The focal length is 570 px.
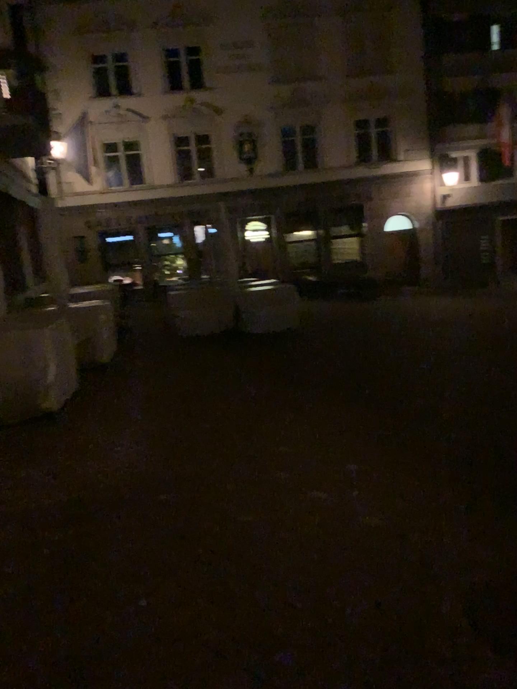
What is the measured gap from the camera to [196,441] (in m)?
4.77

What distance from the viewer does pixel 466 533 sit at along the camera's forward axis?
10.4 ft

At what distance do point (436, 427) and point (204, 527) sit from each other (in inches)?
95.7

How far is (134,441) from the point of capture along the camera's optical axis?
188 inches

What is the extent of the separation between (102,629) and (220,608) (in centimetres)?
51

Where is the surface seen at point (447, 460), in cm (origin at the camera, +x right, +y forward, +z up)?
(139, 420, -91)

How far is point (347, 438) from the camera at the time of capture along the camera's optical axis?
4.75 metres

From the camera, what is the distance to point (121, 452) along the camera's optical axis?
178 inches

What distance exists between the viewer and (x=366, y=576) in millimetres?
2773

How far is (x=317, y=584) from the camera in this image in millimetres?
2713

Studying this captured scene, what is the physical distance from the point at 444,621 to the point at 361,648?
0.41 metres

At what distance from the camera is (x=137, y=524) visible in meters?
3.33

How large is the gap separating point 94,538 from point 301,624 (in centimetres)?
134

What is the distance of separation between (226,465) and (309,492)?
2.49 ft

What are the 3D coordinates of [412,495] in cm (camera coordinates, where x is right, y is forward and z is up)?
(99, 366, -101)

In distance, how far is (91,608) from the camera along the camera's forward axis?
257 centimetres

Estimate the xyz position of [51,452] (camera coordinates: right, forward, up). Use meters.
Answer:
(-1.63, 4.54, -0.91)
